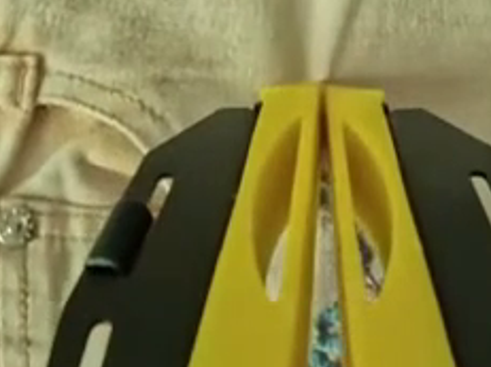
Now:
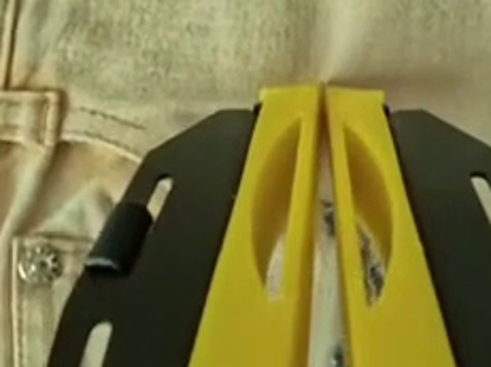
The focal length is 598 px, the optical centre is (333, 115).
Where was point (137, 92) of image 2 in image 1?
[114, 56]
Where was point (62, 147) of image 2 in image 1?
[39, 110]
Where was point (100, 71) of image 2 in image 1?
[78, 35]
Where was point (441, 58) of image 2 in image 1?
[419, 23]
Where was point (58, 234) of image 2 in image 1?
[34, 196]
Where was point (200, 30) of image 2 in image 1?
out of view
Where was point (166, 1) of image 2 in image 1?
out of view
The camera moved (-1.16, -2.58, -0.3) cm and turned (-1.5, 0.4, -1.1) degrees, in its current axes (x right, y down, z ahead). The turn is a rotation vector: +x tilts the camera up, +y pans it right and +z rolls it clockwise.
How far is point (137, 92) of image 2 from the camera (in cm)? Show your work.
In image 1: (114, 56)
Lens distortion: too large to triangulate
Estimated depth ≈ 25.6 cm
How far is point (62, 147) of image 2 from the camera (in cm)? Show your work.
In image 1: (39, 110)
Lens distortion: too large to triangulate
Estimated depth ≈ 24.8 cm
